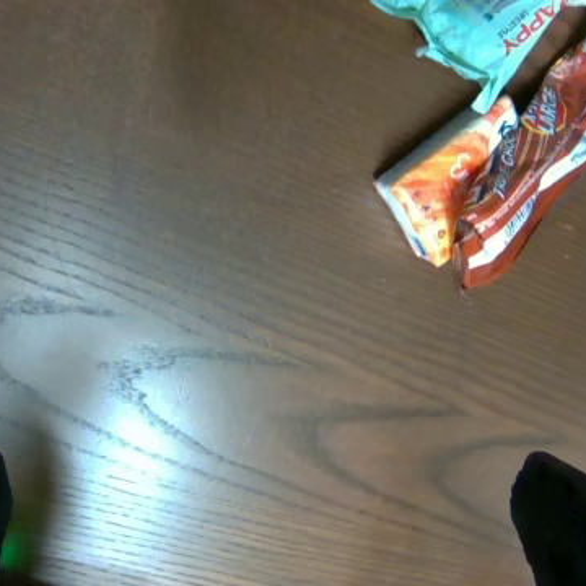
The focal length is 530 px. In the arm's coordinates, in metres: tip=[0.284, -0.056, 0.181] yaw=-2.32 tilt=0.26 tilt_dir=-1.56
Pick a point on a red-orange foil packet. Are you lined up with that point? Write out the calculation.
Red-orange foil packet: pixel (575, 114)
Going straight down, the gripper lands at: (188, 256)
Error right in the image ~ 0.183 m
Error up in the image ~ 0.073 m
Image right, in the arm's axes = (cos(yaw), sin(yaw)) = (cos(-2.32), sin(-2.32)) = (-0.681, -0.732)
Image up, in the arm's axes = (-sin(yaw), cos(yaw)) = (0.732, -0.681)
Move = error right * image right + error up * image up = 0.183 * (-0.681, -0.732) + 0.073 * (0.732, -0.681) = (-0.071, -0.184) m
Goal = tip + move = (0.284, -0.056) + (-0.071, -0.184) = (0.213, -0.240) m
Length of the move = sqrt((-0.071)**2 + (-0.184)**2) = 0.197 m
Lined up (within 0.02 m)? 0.197 >= 0.02, so no
